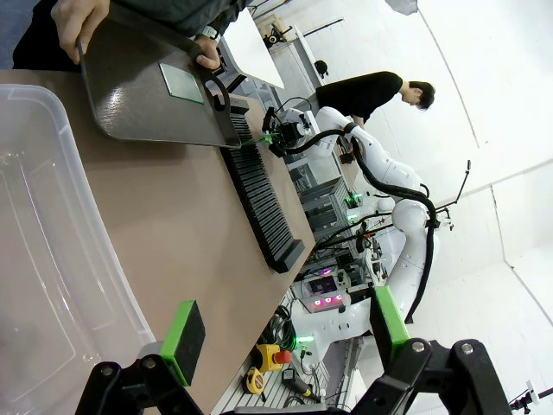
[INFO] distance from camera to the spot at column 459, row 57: 2.873 m
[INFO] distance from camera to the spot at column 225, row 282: 0.606 m
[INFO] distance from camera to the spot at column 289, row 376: 0.913 m
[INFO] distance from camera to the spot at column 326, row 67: 3.044 m
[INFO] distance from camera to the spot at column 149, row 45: 0.543 m
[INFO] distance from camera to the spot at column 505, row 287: 2.762 m
